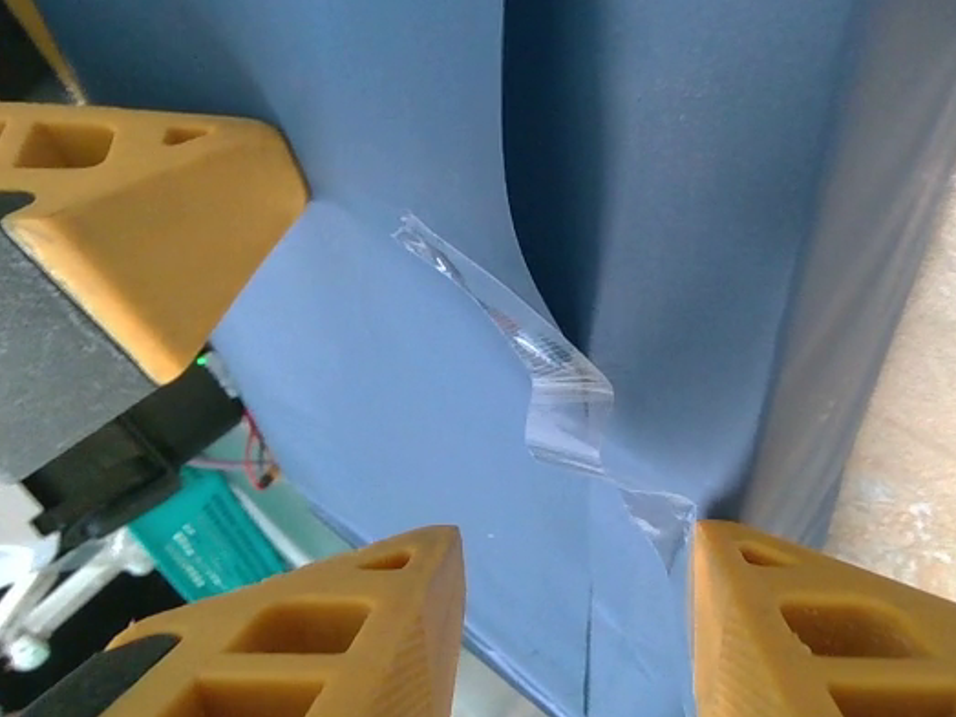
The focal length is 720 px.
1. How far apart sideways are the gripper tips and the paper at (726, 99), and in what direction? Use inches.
0.4 in right or so.
